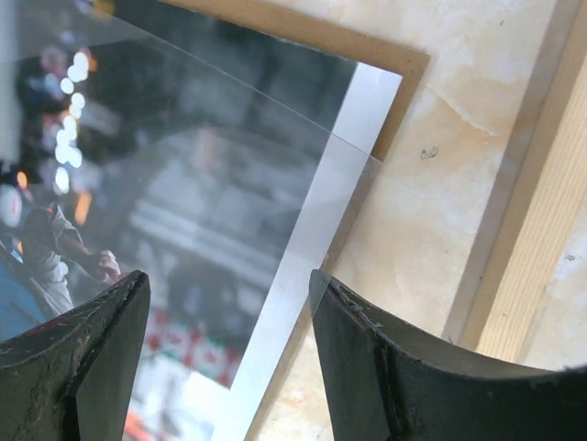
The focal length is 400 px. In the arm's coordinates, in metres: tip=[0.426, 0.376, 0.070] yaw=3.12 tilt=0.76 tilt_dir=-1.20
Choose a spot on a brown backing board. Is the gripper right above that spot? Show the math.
Brown backing board: at (267, 17)
Where the gripper would land: (260, 252)
Gap right in the picture ~ 0.003 m
Gap up in the picture ~ 0.101 m
Picture right, in the arm's axes = (cos(yaw), sin(yaw)) = (cos(3.12), sin(3.12)) = (-1.000, 0.022)
Picture up, in the arm's axes = (-sin(yaw), cos(yaw)) = (-0.022, -1.000)
Move = gap right * picture right + gap up * picture up = 0.003 * (-1.000, 0.022) + 0.101 * (-0.022, -1.000) = (-0.005, -0.101) m
Target = tip + move = (0.426, 0.376) + (-0.005, -0.101) = (0.421, 0.275) m
Length of the move = sqrt((-0.005)**2 + (-0.101)**2) = 0.101 m
Lined up (within 0.02 m)? 0.101 >= 0.02, so no
